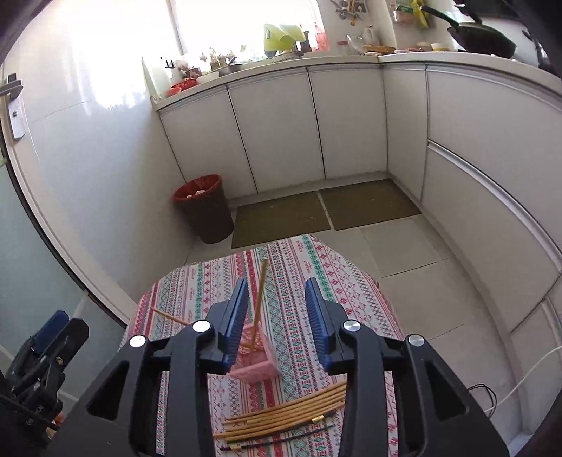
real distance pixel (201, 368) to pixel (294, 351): 36cm
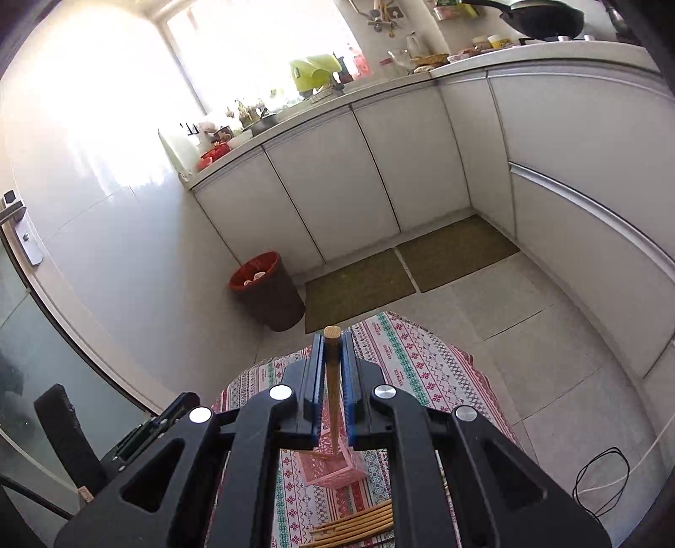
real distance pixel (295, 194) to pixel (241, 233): 32cm
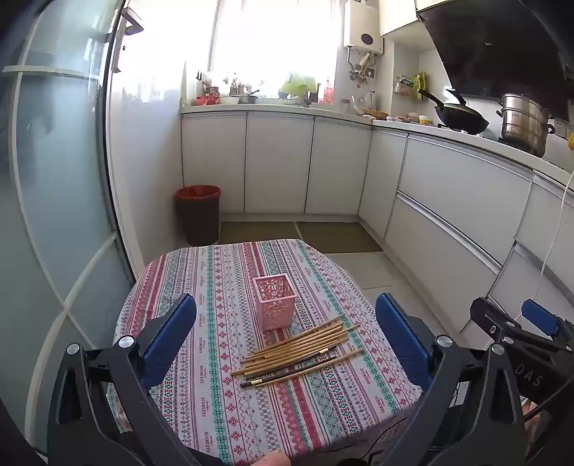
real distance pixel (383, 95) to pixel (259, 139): 114cm
